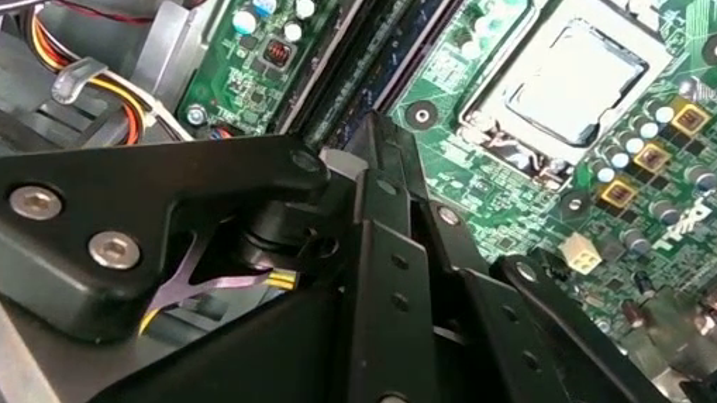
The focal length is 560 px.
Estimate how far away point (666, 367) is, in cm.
23.5
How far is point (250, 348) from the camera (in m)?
0.07
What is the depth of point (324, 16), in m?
0.18
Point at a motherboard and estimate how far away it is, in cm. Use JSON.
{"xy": [596, 107], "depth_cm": 20.1}
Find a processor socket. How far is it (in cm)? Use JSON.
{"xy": [574, 65], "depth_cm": 19.4}
